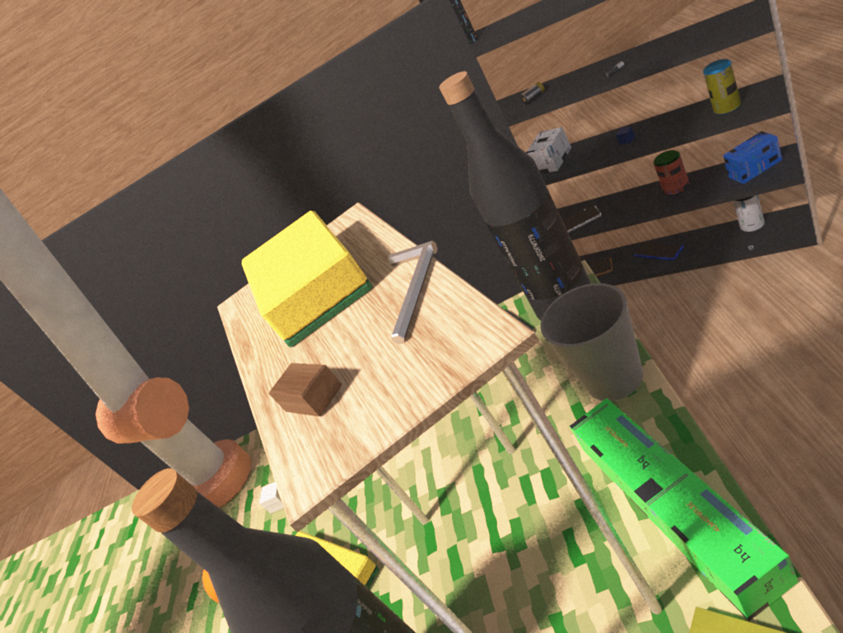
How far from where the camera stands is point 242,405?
4.305 ft

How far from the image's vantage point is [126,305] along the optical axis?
3.796 ft

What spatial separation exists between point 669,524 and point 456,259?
2.501 ft

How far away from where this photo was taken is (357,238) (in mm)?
468

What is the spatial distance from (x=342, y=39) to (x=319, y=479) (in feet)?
9.14

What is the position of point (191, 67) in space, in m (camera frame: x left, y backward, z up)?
(0.919, -2.575, 0.994)

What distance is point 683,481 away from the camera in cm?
49.6

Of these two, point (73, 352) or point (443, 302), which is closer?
point (443, 302)

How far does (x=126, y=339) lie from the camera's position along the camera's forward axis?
1196mm

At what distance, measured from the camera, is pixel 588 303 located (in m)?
0.65

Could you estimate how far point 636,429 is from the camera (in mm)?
552

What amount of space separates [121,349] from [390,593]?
41.4cm

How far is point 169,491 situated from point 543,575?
32.9 cm

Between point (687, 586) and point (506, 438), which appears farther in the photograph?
point (506, 438)

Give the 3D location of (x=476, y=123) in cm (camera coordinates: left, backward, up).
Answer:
(-5.4, -63.7, 19.1)

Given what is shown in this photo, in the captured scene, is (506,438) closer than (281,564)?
No

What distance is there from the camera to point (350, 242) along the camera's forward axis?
1.541 feet

